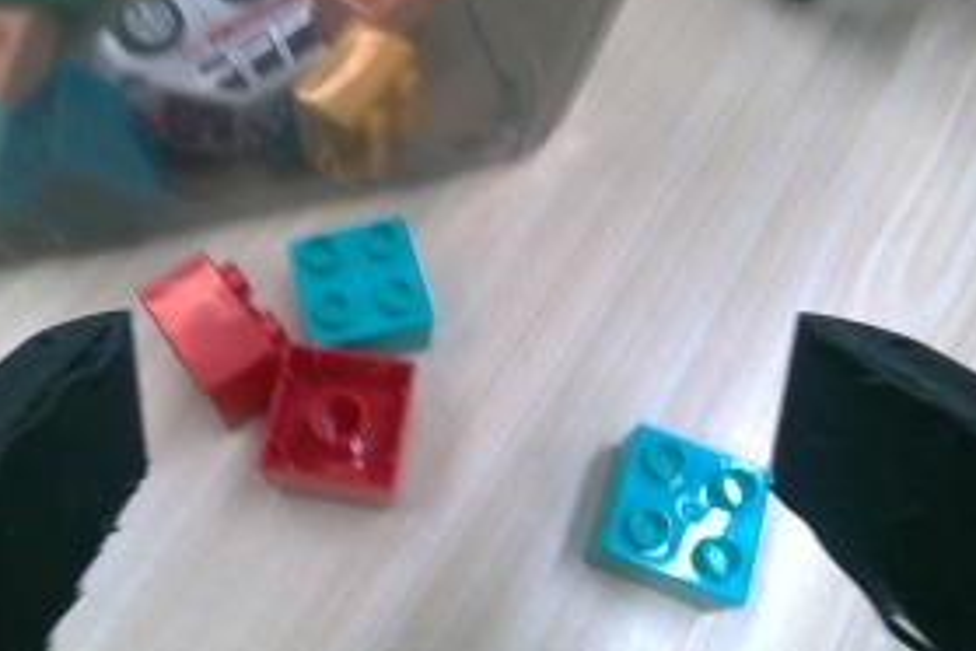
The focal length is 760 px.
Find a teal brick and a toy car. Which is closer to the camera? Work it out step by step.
Teal brick: pixel (362, 281), depth ~ 19.5 cm
Toy car: pixel (222, 26), depth ~ 14.9 cm
Comparison: 14.9 < 19.5
Closer: toy car
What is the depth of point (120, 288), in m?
0.215
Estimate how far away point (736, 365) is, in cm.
20.5
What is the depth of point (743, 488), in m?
0.171
